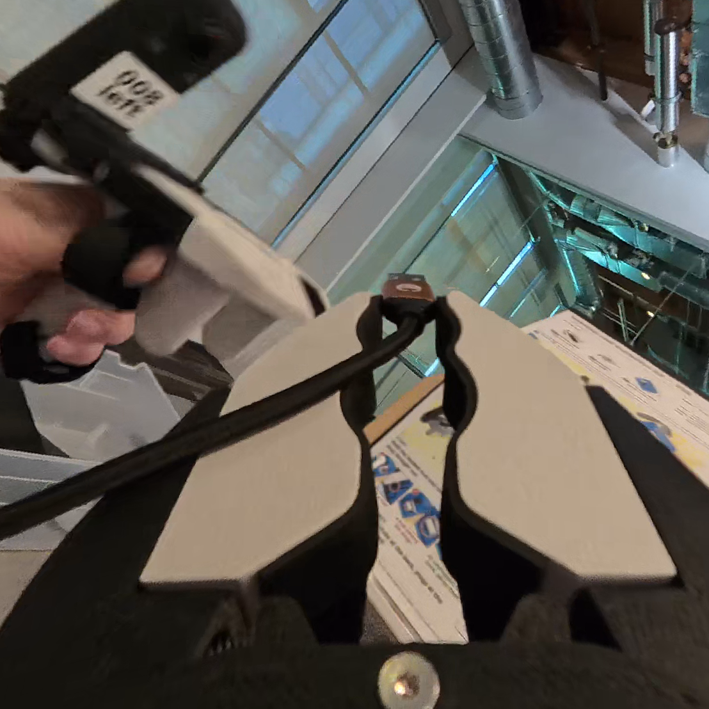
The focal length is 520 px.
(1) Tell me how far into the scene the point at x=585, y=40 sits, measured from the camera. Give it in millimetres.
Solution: 3239 millimetres
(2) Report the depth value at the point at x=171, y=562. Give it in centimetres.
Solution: 7.1 centimetres
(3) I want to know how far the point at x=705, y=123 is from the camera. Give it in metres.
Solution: 2.678 metres
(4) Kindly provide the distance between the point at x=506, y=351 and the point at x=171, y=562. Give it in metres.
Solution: 0.068 metres
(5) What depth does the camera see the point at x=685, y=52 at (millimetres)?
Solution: 2087 millimetres
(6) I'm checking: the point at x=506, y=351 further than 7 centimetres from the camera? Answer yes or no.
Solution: yes
